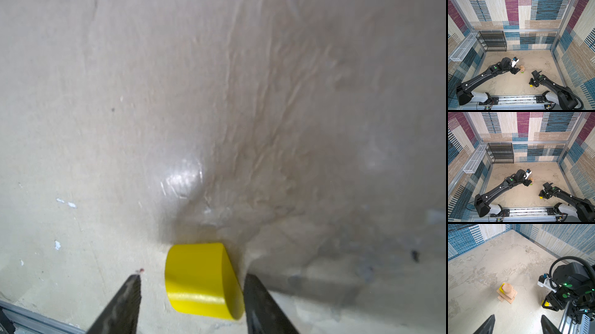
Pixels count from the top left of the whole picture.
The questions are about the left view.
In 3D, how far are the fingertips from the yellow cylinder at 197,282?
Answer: 0.8 cm
